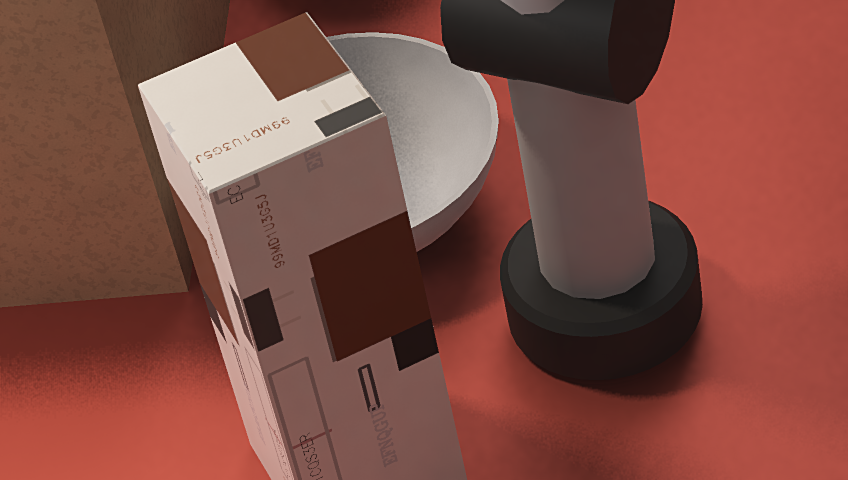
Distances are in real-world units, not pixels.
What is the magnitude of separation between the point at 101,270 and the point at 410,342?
8.56 inches

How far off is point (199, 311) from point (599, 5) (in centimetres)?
28.6

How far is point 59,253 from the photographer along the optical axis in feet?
3.623

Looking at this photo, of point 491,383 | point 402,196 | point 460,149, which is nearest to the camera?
point 402,196

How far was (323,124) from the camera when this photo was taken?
87.2cm

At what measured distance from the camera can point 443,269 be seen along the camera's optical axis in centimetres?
110.3

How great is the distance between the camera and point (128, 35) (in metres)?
1.049

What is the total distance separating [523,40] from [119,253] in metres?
0.261

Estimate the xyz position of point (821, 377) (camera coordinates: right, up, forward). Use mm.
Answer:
(165, -57, 1024)

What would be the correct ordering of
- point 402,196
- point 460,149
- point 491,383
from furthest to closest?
point 460,149, point 491,383, point 402,196

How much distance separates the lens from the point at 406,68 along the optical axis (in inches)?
45.51

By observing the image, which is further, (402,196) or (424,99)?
(424,99)

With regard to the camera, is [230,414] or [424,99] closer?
[230,414]

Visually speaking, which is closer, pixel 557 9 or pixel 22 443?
pixel 557 9

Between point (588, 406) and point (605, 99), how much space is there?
152mm

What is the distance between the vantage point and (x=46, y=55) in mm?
1022

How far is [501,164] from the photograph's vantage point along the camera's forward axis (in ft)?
3.761

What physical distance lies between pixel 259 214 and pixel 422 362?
0.383 ft

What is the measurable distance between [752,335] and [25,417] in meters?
0.317

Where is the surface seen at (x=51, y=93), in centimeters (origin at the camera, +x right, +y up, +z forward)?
(-15.7, 6.2, 103.6)

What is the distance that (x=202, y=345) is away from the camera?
43.03 inches

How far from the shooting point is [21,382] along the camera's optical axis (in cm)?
109.4

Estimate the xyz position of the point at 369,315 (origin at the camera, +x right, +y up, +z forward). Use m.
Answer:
(-0.021, -0.028, 0.928)
